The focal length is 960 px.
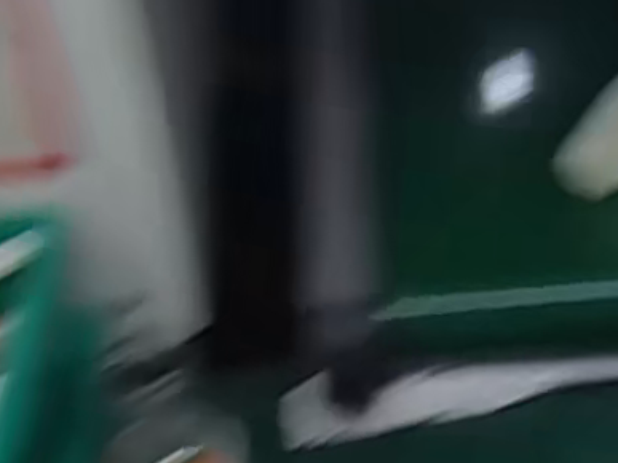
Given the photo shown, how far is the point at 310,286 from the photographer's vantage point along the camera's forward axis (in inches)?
23.26

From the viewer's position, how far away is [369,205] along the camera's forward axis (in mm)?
660

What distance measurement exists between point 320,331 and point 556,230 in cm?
27.2

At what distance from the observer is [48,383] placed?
504 mm

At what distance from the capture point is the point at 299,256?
2.015ft

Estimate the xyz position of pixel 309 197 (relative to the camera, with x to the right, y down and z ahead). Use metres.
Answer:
(0.000, -0.023, 0.664)

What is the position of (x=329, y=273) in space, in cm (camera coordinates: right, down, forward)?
(1.3, 2.7, 60.4)

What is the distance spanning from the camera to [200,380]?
0.527 metres

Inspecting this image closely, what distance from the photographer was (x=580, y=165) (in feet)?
2.117

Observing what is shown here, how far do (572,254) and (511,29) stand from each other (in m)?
0.488

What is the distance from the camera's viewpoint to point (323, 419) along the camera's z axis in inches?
25.02

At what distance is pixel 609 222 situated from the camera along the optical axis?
0.745 metres

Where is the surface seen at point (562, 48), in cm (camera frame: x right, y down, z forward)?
(30.7, -21.9, 117.2)

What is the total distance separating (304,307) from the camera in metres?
0.574
